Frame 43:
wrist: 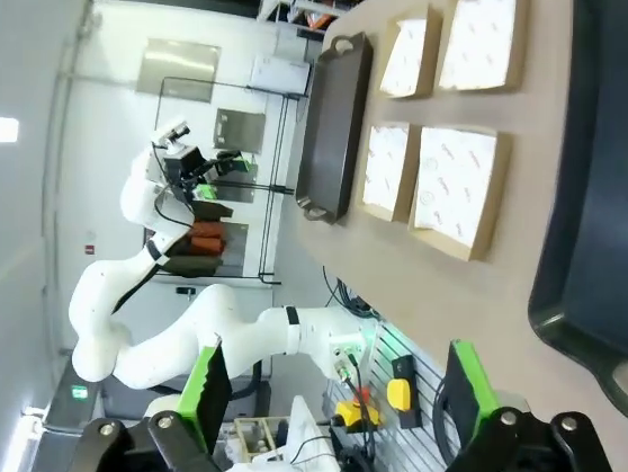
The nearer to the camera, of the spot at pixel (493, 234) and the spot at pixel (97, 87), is the spot at pixel (493, 234).
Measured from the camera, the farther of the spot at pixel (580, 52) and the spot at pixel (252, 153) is the spot at pixel (252, 153).
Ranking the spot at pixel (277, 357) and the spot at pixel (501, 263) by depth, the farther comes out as the spot at pixel (277, 357).
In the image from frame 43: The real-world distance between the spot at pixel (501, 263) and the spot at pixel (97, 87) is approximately 4.05 m.
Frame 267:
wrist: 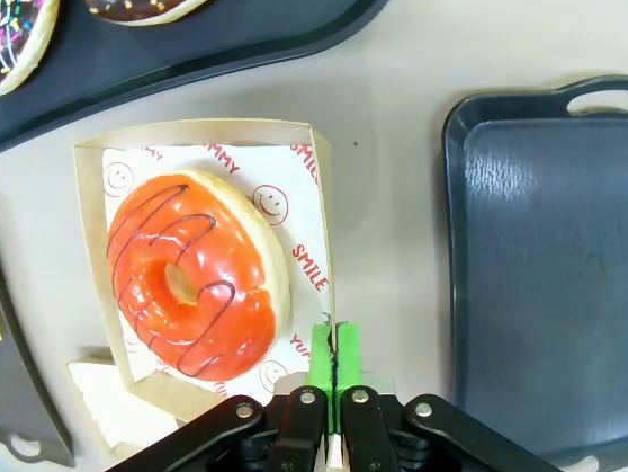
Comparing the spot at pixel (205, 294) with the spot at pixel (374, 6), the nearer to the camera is the spot at pixel (205, 294).
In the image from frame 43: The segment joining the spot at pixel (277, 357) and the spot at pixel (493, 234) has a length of 3.96 m.
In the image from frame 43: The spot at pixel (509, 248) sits 0.39 m from the camera.
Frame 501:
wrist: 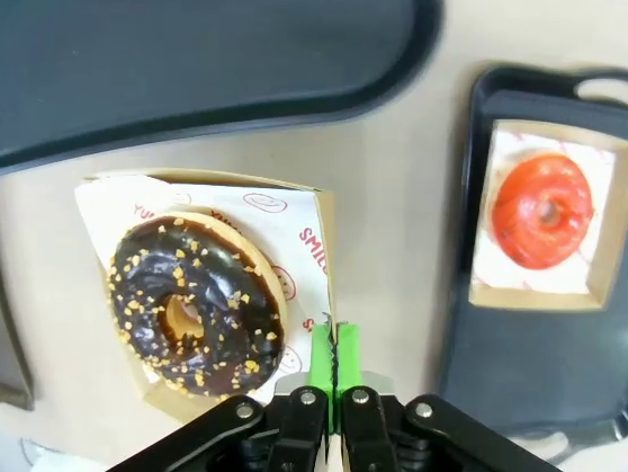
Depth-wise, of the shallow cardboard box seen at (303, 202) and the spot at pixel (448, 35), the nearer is the shallow cardboard box seen at (303, 202).
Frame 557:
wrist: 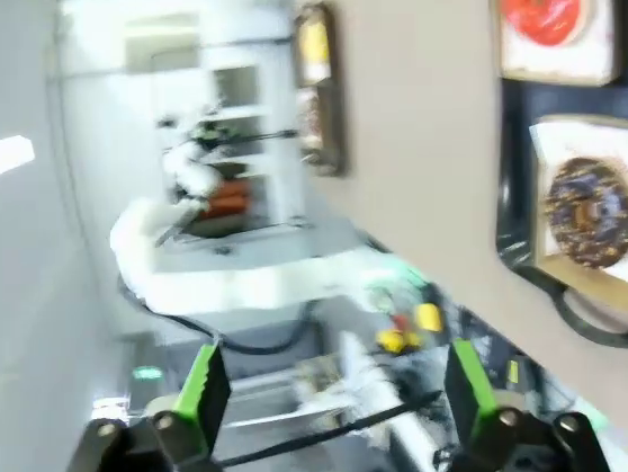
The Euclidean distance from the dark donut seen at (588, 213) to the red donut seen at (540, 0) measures 0.18 m.
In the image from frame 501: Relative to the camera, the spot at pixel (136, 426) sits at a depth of 0.43 m.
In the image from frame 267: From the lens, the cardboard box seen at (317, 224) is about 0.15 m away.
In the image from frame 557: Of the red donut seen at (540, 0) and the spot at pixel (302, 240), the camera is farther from the spot at pixel (302, 240).
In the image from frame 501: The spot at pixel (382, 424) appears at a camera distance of 0.09 m.
